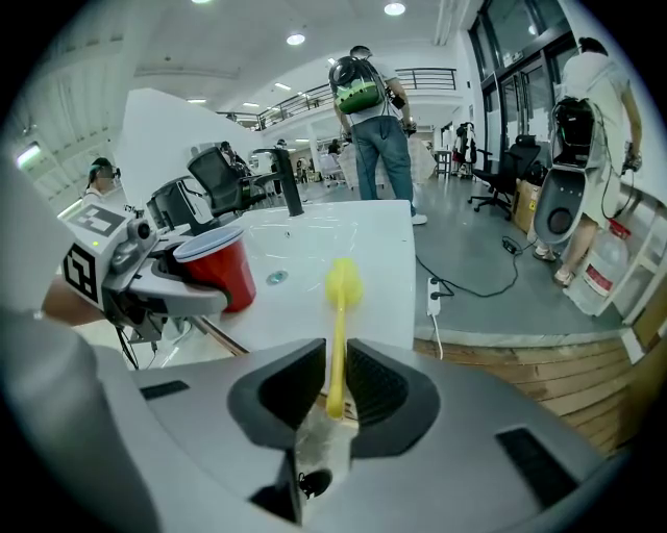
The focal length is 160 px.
Operator: Now determine: the point at <233, 235> or the point at <387, 171>, which is farther from the camera? Tell me briefly.
Robot: The point at <387, 171> is the farther one.
Operator: Would you say the point at <199, 202> sits under 110 cm away from the camera? Return a boolean.
Robot: false
Operator: the camera and the point at <453, 233> more than 70 cm apart? Return a boolean.
Robot: true
Operator: Say which is nearer to the lens: the point at <356, 240> or the point at <422, 233>. Tell me briefly.
Robot: The point at <356, 240> is nearer the lens.
